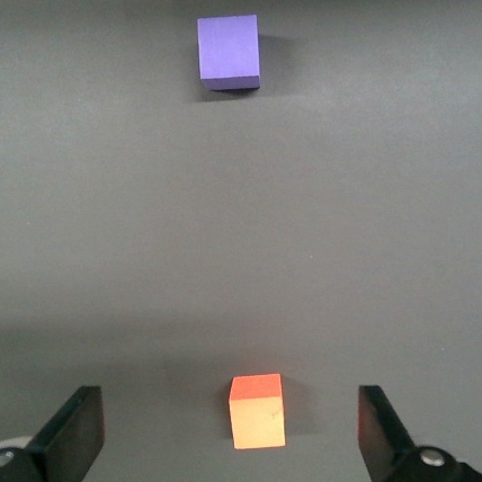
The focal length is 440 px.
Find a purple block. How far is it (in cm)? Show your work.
Pixel: (226, 37)
Endpoints: (200, 54), (258, 51)
Size in the image = √((258 − 200)² + (54 − 51)²) = 58 px
Physical size ≈ 6.0 cm
Depth = focal length × physical size ÷ size in the image = 440 × 6.0 ÷ 58 = 45.5 cm
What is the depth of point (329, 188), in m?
0.517
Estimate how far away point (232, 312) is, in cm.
54.6
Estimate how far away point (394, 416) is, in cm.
12.6
